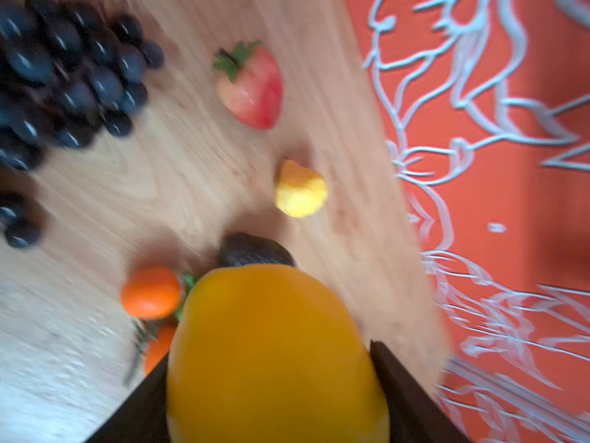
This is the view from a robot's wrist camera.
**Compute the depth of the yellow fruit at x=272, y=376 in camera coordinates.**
6.2 cm

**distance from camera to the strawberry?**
20.7 cm

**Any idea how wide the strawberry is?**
5.9 cm

